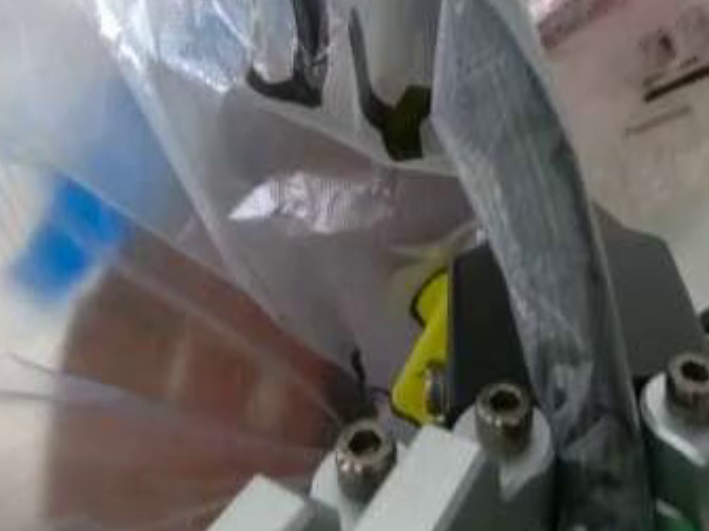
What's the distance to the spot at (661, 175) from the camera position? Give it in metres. 0.323 m
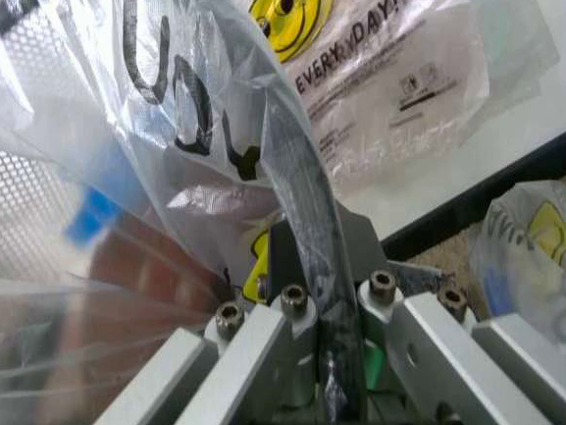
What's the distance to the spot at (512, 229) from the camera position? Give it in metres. 0.362 m
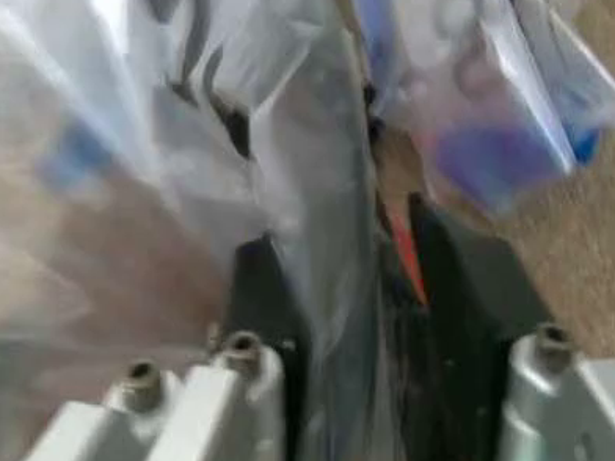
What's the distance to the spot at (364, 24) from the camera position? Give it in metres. 0.349 m
